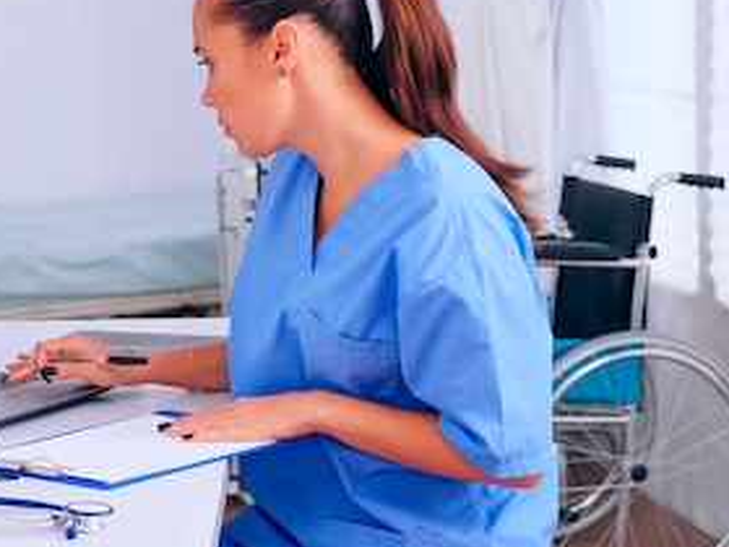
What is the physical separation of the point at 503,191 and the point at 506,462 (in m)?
0.38

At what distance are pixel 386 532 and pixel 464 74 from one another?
223cm

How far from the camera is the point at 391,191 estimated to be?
2.18 m

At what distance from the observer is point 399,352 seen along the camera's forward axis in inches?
83.8

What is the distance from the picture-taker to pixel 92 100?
537 centimetres

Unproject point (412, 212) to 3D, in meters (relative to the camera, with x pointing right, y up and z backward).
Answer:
(0.05, 0.06, -2.14)

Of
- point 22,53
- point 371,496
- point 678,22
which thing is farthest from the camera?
point 22,53

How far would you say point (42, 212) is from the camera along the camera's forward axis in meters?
5.11

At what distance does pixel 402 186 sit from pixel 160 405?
397 mm

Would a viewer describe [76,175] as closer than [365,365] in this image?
No

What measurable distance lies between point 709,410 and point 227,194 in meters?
1.04

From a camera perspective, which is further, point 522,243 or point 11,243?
point 11,243

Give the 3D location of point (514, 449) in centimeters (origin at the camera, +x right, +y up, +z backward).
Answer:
(14, -16, -204)

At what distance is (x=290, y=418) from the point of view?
2080 mm

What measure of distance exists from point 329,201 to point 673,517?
2.32m

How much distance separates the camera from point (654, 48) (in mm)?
4488

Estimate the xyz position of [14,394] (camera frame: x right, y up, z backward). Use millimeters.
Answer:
(-378, -131, -2393)

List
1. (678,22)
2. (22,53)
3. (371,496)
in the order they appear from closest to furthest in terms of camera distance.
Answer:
(371,496), (678,22), (22,53)

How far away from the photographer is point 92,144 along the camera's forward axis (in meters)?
5.37

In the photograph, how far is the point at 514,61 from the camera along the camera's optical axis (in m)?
4.16

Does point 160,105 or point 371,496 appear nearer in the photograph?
point 371,496

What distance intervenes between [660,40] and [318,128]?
2346 mm

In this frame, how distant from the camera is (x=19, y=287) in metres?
4.43
